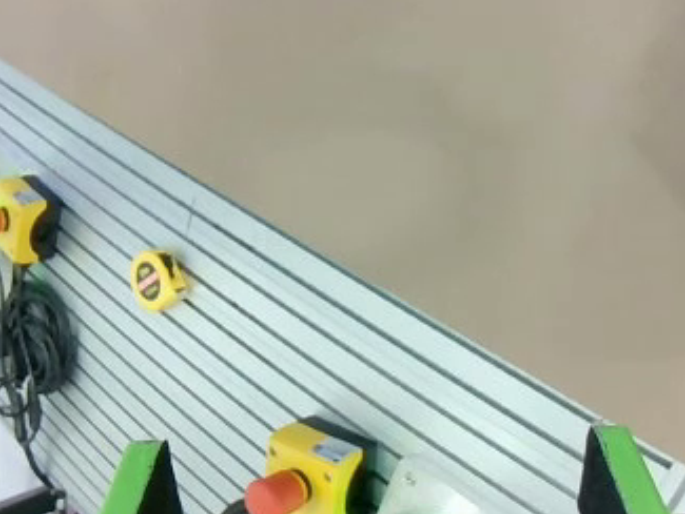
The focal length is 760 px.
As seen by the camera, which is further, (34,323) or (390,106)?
(34,323)

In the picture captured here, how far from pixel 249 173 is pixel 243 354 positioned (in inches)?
10.94

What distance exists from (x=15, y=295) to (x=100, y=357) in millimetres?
157

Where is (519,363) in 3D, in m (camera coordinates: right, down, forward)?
(0.089, 0.054, 0.378)

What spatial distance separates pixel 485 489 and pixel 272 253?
0.876 feet

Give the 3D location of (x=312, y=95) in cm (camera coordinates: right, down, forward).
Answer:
(-1.7, -9.2, 42.9)

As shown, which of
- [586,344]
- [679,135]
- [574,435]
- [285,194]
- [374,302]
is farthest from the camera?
[374,302]

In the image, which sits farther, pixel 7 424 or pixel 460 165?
pixel 7 424

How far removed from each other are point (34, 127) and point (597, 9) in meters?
0.74

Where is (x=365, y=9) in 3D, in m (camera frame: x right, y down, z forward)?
(0.012, -0.133, 0.397)

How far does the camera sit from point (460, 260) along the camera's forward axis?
389mm

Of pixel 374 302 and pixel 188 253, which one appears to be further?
pixel 188 253

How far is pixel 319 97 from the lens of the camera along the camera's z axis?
16.80 inches

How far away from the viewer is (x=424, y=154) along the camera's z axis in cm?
39.2

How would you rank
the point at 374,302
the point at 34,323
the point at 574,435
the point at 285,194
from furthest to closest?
1. the point at 34,323
2. the point at 374,302
3. the point at 574,435
4. the point at 285,194

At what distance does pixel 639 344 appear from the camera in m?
0.34

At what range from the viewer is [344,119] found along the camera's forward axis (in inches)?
16.47

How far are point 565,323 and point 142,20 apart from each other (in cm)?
35.4

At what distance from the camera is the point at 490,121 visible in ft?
1.20

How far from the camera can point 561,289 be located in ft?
1.17

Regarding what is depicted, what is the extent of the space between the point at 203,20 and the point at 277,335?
301mm

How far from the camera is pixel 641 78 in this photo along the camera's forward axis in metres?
0.31

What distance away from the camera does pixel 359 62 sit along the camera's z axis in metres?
0.41
